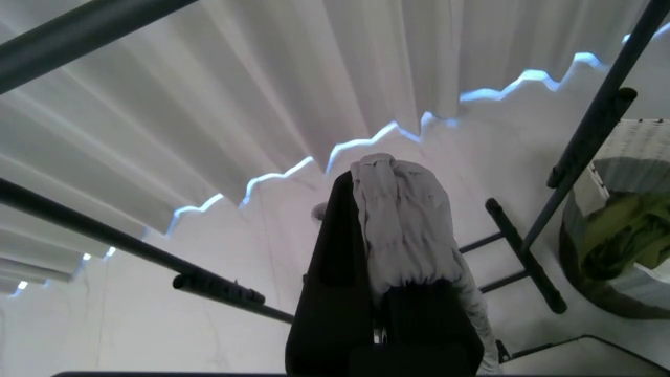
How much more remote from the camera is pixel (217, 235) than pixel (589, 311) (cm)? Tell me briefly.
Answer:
Pixel (217, 235) is more remote from the camera than pixel (589, 311) by 46 cm.
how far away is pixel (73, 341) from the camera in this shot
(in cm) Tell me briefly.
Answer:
The camera sees pixel (73, 341) at a depth of 140 cm.
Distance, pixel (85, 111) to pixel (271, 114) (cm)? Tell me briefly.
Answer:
The 3D distance between pixel (85, 111) and pixel (271, 114) comes to 56 cm.
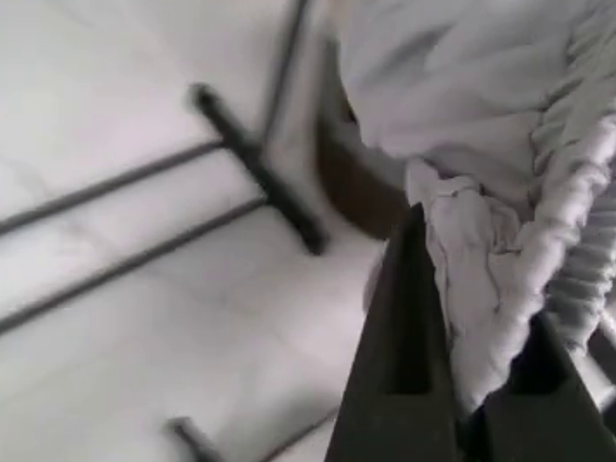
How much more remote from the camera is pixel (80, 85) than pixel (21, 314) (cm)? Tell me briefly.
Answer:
Pixel (80, 85) is more remote from the camera than pixel (21, 314) by 21 cm.
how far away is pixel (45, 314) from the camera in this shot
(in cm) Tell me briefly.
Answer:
The camera sees pixel (45, 314) at a depth of 87 cm.
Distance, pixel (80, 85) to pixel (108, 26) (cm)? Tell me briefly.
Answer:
The 3D distance between pixel (80, 85) and pixel (108, 26) comes to 16 cm.
